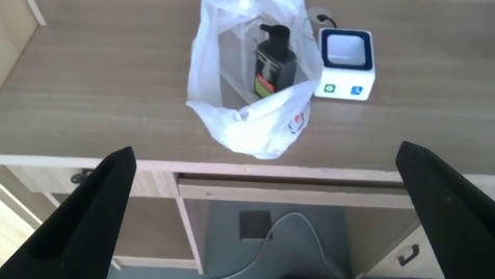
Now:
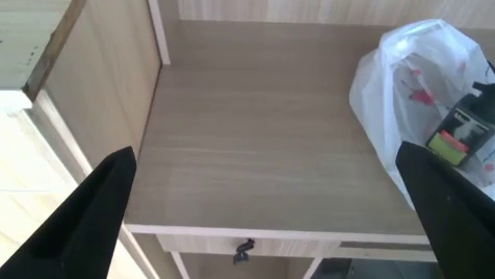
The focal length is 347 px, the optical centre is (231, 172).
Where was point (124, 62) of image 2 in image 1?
out of view
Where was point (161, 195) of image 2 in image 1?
[3, 129]
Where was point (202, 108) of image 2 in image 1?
[63, 61]
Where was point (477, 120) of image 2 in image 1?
[270, 59]
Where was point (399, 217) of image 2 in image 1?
[208, 147]
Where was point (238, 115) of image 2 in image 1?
[94, 66]
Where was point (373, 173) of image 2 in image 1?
hidden
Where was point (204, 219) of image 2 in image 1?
[34, 148]
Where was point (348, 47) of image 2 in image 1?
hidden
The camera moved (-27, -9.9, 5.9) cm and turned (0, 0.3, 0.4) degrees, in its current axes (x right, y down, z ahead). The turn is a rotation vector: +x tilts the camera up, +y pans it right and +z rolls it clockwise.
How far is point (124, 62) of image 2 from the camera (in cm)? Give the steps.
Match in image 1: out of view, so can't triangulate
Estimated depth ≈ 44.6 cm
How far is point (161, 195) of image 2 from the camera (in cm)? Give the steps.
Match in image 1: (3, 129)
Lens distortion: small
With the camera's turn undone = (3, 129) rotated by (0, -0.3, -0.4) degrees = (0, 130)
Shift in x = 0 - 161 = -161 px
Pixels from centre = 0 - 231 = -231 px
Depth = (focal length × move right - pixels from centre × move ahead) / shift = (347 × (-27) - (-231) × 5.9) / (-161) = (-9369 - (-1362.9)) / (-161) = -8006.1 / (-161) = 49.7 cm
